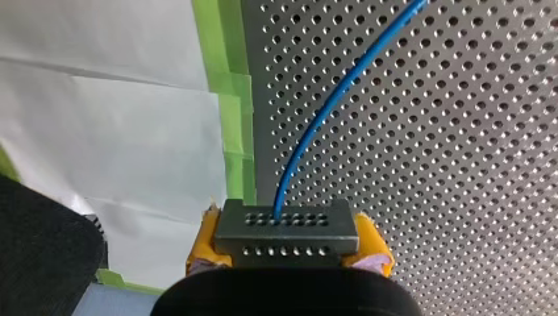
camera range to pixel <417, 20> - 0.35 m
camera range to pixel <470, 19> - 0.34 m
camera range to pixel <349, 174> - 0.48 m
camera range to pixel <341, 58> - 0.39 m
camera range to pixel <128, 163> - 0.58 m
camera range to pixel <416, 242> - 0.52 m
